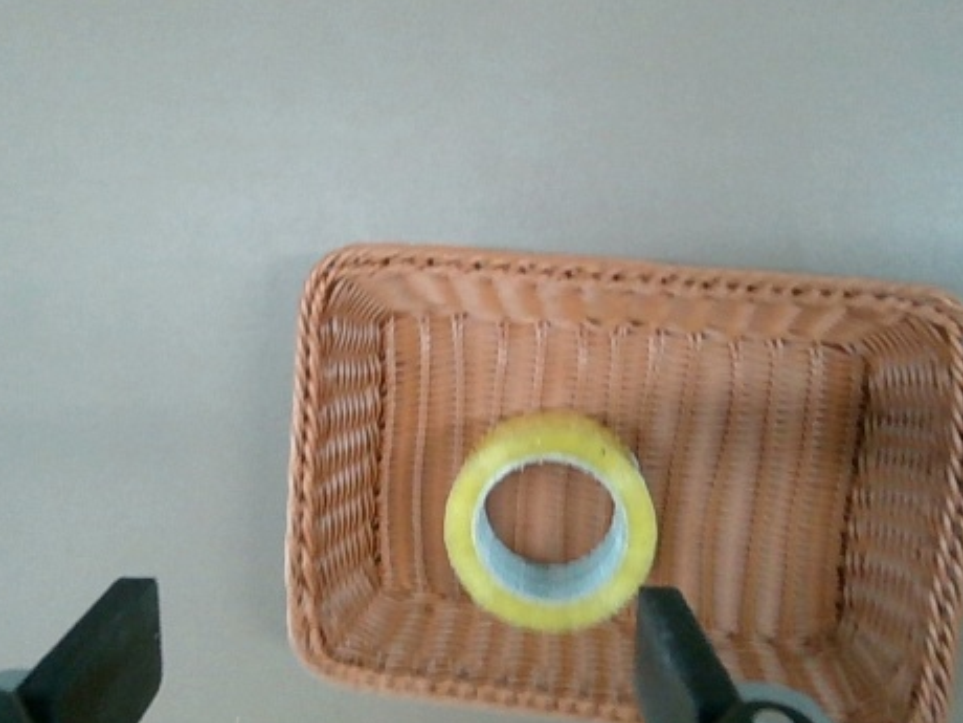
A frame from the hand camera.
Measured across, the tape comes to 4.4 inches.
